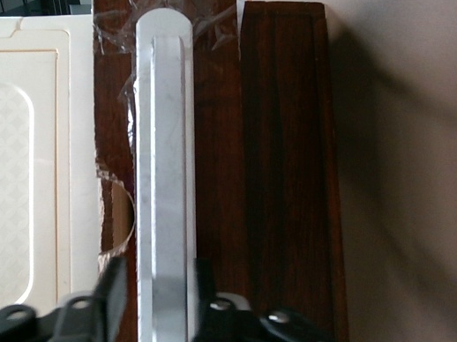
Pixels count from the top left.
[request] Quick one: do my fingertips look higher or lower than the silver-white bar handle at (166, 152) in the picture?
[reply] lower
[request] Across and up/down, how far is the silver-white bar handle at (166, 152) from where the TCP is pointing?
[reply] 0.7 cm right / 5.4 cm up
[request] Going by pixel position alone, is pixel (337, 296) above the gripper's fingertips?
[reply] no
